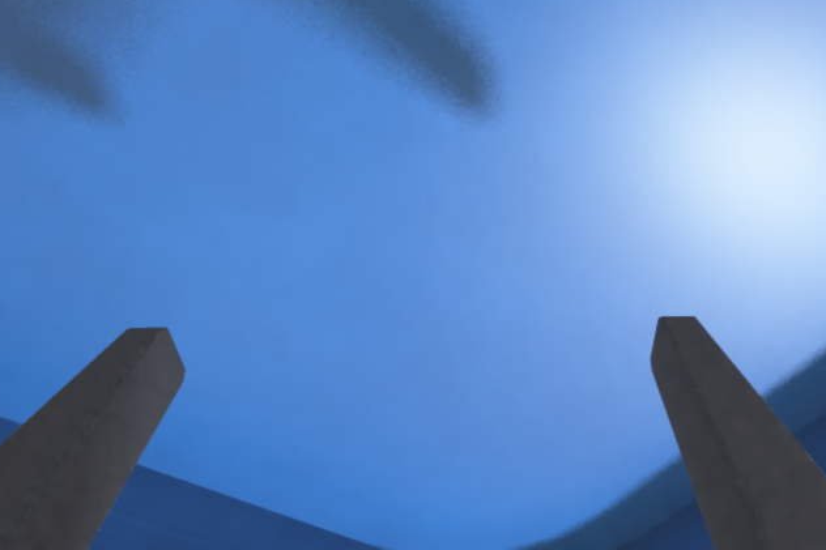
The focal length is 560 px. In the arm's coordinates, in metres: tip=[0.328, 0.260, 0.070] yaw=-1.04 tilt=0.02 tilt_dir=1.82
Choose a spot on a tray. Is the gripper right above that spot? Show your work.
Tray: pixel (493, 212)
Going straight down, the gripper lands at: (441, 187)
Error right in the image: about 0.012 m
Error up in the image: about -0.006 m
Image right, in the arm's axes = (cos(yaw), sin(yaw)) = (cos(-1.04), sin(-1.04)) = (0.506, -0.862)
Image up, in the arm's axes = (-sin(yaw), cos(yaw)) = (0.862, 0.506)
Move = error right * image right + error up * image up = 0.012 * (0.506, -0.862) + (-0.006) * (0.862, 0.506) = (0.001, -0.013) m
Goal = tip + move = (0.328, 0.260) + (0.001, -0.013) = (0.329, 0.247) m
Distance to move = sqrt(0.001^2 + (-0.013)^2) = 0.013 m
Lined up (within 0.02 m)? 0.013 < 0.02, so yes
